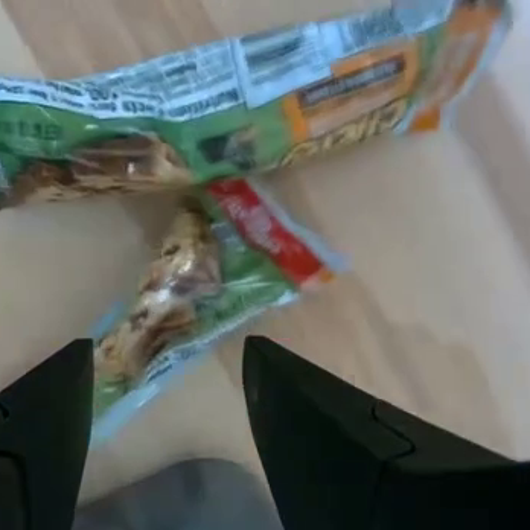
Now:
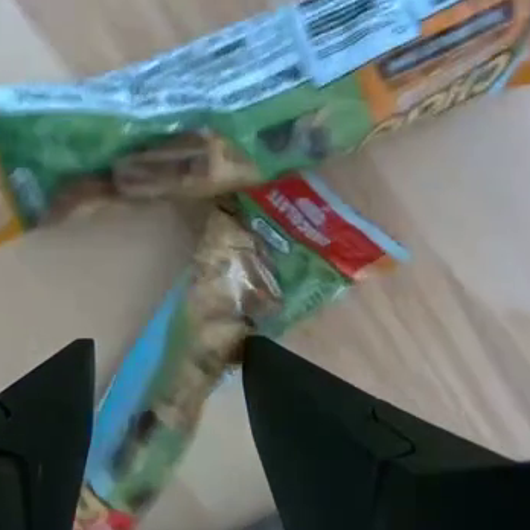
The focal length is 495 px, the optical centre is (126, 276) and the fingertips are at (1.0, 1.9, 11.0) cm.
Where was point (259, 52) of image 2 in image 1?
[206, 75]
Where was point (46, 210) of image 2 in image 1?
[10, 191]
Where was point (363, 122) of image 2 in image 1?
[284, 141]
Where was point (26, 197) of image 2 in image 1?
out of view
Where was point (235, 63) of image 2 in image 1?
[185, 82]
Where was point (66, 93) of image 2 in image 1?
[36, 89]
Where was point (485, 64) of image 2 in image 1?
[386, 106]
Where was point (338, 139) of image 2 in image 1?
[263, 154]
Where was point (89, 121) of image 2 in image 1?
[52, 115]
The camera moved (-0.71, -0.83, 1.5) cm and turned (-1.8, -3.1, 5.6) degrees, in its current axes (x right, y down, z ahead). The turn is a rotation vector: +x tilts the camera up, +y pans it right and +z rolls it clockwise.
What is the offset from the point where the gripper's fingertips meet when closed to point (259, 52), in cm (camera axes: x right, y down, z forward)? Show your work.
Same point in image 1: (206, 75)
Lens distortion: small
Without the rotation = (206, 75) rotated by (1.8, 3.1, -5.6) degrees = (214, 46)
Parallax in x = 214 - 259 = -45 px
Pixels from centre = 214 - 126 = 88 px
Depth = (focal length × move right - pixels from centre × move ahead) / parallax = (495 × (-0.71) - 88 × 1.5) / (-45) = (-351.45 - 132) / (-45) = -483.45 / (-45) = 10.7 cm
Right of the camera = (x - centre x) × depth / focal length = (259 - 126) × 10.7 / 495 = 2.9 cm
Down from the camera = (y - centre y) × depth / focal length = (52 - 276) × 10.7 / 495 = -4.8 cm
From the fingertips = (right, down, depth) - fingertips = (2.9, -4.8, 10.7) - (1.0, 1.9, 11.0) = (1.9, -6.7, -0.3) cm
Between the fingers? no
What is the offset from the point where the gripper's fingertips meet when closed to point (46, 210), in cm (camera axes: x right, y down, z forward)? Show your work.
Same point in image 1: (10, 191)
Lens distortion: small
Without the rotation = (10, 191) rotated by (1.8, 3.1, -5.6) degrees = (29, 186)
Parallax in y = 186 - 210 = -24 px
Pixels from centre = 186 - 276 = -90 px
Depth = (focal length × move down - pixels from centre × move ahead) / parallax = (495 × (-0.83) - (-90) × 1.5) / (-24) = (-410.85 - (-135)) / (-24) = -275.85 / (-24) = 11.5 cm
Right of the camera = (x - centre x) × depth / focal length = (46 - 126) × 11.5 / 495 = -1.9 cm
Down from the camera = (y - centre y) × depth / focal length = (210 - 276) × 11.5 / 495 = -1.5 cm
From the fingertips = (right, down, depth) - fingertips = (-1.9, -1.5, 11.5) - (1.0, 1.9, 11.0) = (-2.9, -3.4, 0.5) cm
Between the fingers? no
